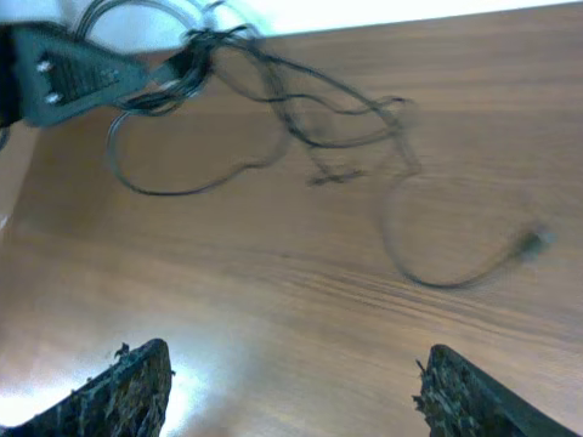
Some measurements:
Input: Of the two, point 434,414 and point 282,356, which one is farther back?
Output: Farther: point 282,356
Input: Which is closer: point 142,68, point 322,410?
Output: Point 142,68.
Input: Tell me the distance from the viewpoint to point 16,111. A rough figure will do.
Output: That's 275mm.
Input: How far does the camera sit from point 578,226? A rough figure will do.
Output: I'd estimate 418mm.
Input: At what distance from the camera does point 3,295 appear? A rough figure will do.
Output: Point 3,295 sits about 866mm away.
